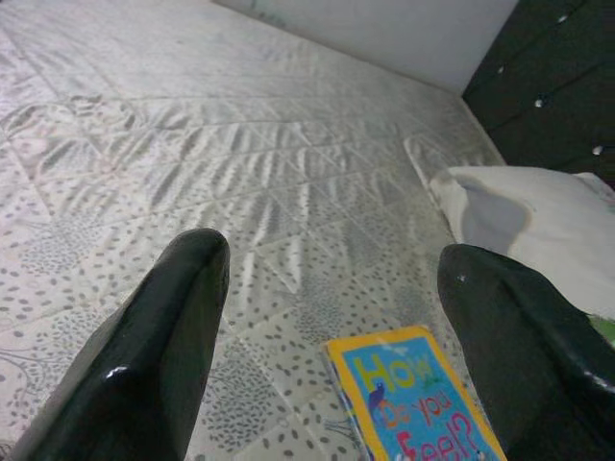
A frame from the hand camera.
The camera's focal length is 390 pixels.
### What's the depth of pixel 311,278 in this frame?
About 0.528 m

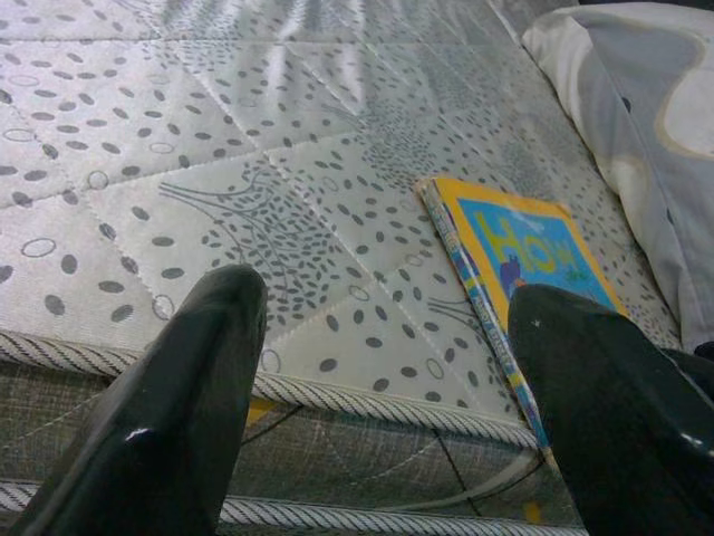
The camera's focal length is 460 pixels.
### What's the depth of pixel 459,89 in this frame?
About 0.461 m

